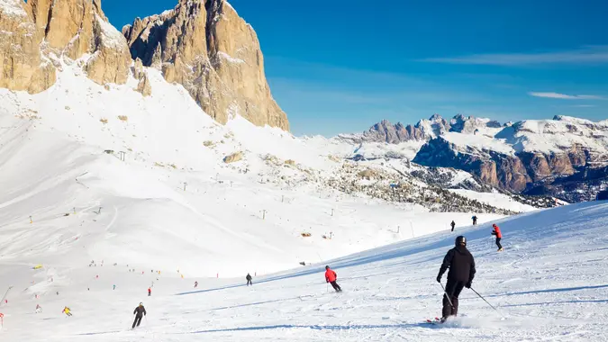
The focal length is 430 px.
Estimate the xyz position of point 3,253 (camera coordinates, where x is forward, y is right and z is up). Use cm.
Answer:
(5834, -4119, -1128)

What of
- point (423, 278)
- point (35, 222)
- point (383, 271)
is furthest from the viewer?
point (35, 222)

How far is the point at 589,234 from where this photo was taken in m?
23.6

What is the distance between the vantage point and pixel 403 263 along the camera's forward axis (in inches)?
1121

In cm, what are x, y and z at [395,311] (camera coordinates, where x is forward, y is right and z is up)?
(1375, 296, -455)

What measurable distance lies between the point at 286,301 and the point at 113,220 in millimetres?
61504

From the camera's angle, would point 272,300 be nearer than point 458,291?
No

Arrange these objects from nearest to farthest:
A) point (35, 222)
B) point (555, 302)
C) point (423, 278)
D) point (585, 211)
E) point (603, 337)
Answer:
point (603, 337), point (555, 302), point (423, 278), point (585, 211), point (35, 222)

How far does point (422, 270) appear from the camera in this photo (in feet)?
77.2

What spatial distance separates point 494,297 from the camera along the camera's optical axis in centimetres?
1385

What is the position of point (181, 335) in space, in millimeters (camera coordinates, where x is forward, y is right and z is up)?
(15188, -4366, -5859)

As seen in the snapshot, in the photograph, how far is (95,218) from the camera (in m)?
73.9

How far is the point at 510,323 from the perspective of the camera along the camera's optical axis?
10.2m

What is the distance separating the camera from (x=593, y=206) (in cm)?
3462

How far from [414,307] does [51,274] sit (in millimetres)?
45411

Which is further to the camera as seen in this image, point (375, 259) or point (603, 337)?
point (375, 259)

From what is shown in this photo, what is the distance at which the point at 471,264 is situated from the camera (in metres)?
10.8

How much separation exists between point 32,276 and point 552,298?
49680 millimetres

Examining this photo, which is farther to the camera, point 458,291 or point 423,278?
point 423,278

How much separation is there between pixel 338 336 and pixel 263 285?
21331mm

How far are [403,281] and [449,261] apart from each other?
34.7 ft

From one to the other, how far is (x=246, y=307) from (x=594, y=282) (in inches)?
575

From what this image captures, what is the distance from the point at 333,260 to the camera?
4975 centimetres
